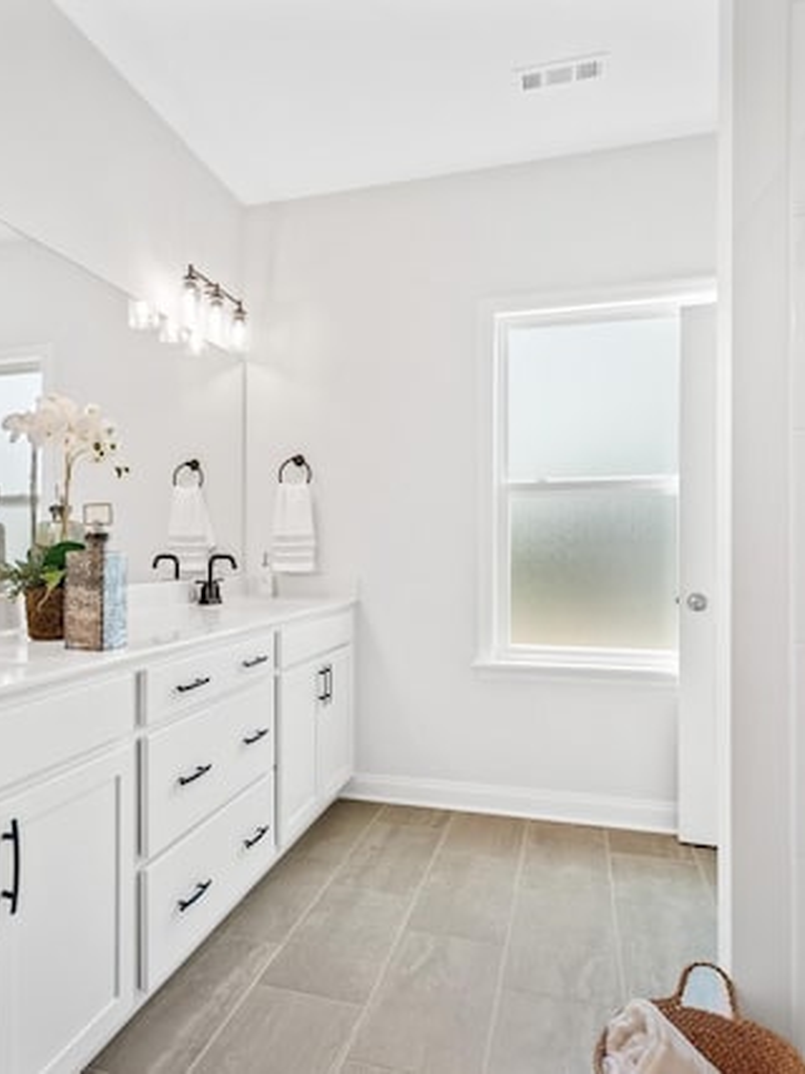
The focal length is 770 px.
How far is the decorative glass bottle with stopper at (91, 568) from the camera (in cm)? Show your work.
Opposite edges: (95, 504), (95, 651)
Real size ~ 33.3 cm
Apparent size = 651 - 504 = 147 px
Distance from the camera = focal length * real size / apparent size = 770 * 33.3 / 147 = 174.4 cm
